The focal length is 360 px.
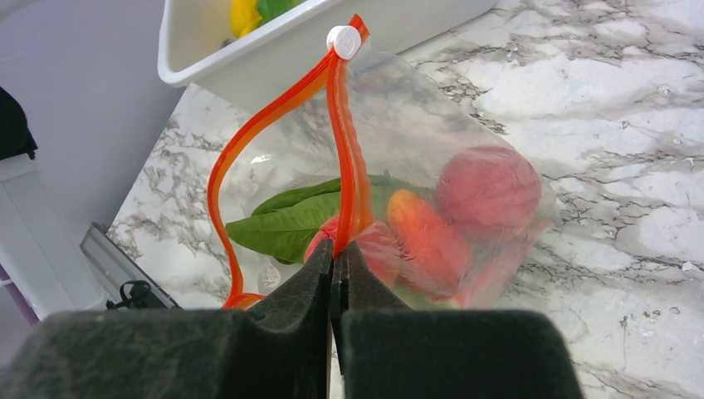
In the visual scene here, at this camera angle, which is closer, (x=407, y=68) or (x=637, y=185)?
(x=637, y=185)

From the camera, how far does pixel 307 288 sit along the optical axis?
91 mm

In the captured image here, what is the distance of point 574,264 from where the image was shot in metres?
0.320

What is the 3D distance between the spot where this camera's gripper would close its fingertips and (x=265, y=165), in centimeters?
38.8

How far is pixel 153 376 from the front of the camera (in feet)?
0.099

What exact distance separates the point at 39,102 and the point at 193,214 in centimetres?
27.6

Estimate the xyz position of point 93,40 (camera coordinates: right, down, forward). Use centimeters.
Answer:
(-40.2, -24.8, 54.6)

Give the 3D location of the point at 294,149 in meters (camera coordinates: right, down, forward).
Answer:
(-0.083, -0.073, 0.498)

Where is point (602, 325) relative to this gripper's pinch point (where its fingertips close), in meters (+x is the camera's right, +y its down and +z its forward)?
(0.215, 0.085, 0.150)

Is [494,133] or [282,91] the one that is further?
[282,91]

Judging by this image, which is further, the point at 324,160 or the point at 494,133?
the point at 324,160

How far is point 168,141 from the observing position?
0.625 meters

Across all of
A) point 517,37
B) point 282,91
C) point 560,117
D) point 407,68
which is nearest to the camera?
point 560,117

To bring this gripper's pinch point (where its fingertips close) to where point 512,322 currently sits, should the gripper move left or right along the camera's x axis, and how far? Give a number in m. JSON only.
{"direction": "right", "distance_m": 0.022}

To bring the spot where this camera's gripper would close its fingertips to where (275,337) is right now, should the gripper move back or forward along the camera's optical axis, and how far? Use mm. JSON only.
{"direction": "back", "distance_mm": 107}

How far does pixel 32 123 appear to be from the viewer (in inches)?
20.79

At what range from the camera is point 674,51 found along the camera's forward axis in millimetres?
332

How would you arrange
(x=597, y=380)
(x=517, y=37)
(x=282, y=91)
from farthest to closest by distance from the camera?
(x=282, y=91) > (x=517, y=37) > (x=597, y=380)

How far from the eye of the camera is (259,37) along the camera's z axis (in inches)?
14.42

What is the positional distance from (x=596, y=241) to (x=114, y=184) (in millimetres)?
741

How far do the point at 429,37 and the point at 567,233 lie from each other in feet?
0.909

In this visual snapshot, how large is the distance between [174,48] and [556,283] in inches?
19.76

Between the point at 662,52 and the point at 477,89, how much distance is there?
167 mm

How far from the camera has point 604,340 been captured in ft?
0.971

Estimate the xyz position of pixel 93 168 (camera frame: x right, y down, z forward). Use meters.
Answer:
(-0.452, -0.058, 0.616)

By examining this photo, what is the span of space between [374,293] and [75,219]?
2.418ft

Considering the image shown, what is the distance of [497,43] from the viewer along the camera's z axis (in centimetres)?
41.0
